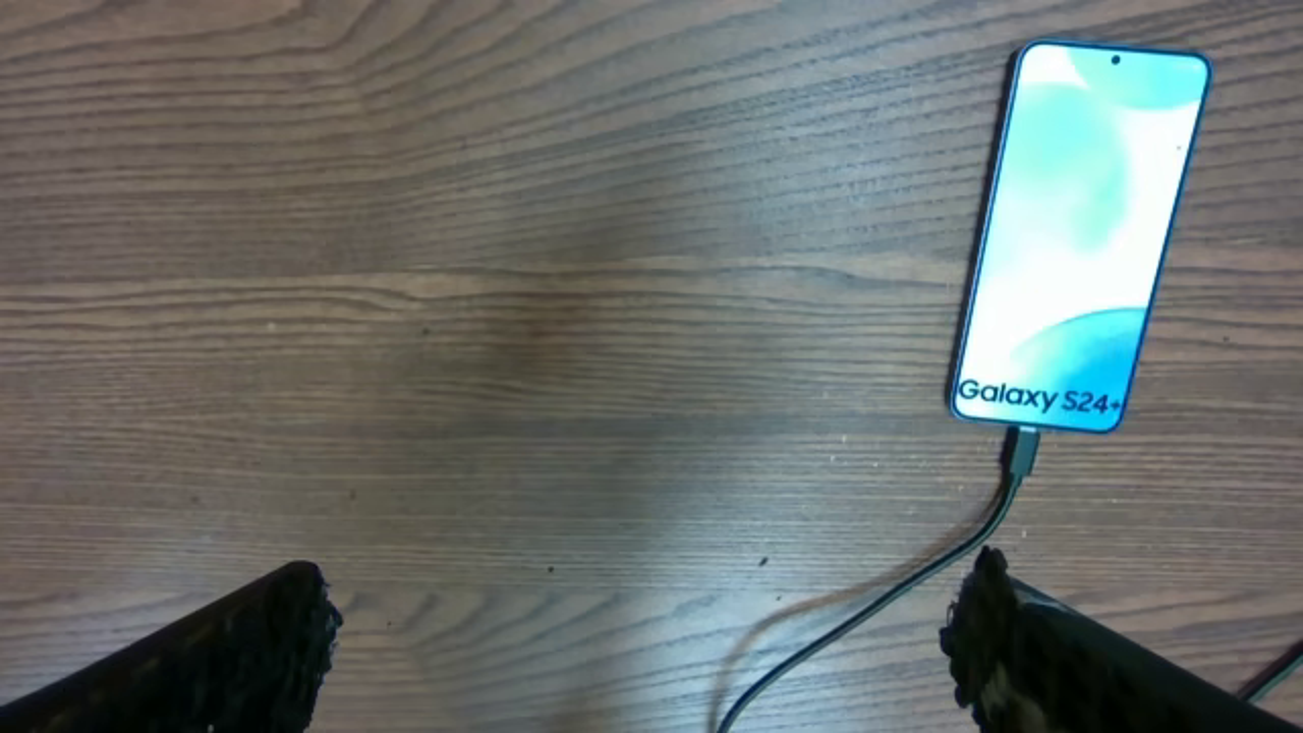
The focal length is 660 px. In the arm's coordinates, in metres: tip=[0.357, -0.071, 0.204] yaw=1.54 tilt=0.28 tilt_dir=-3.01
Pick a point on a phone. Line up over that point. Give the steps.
Phone: pixel (1106, 100)
Spot straight below the gripper: (673, 360)
Error right in the image ~ 0.174 m
Error up in the image ~ 0.110 m
Image right, in the arm's axes = (cos(yaw), sin(yaw)) = (cos(1.54), sin(1.54)) = (0.031, 1.000)
Image up, in the arm's axes = (-sin(yaw), cos(yaw)) = (-1.000, 0.031)
Move = error right * image right + error up * image up = 0.174 * (0.031, 1.000) + 0.110 * (-1.000, 0.031) = (-0.105, 0.177) m
Target = tip + move = (0.357, -0.071) + (-0.105, 0.177) = (0.252, 0.106) m
Length of the move = sqrt((-0.105)**2 + 0.177**2) = 0.206 m
Lined up to begin with (within 0.02 m)? 0.206 >= 0.02, so no
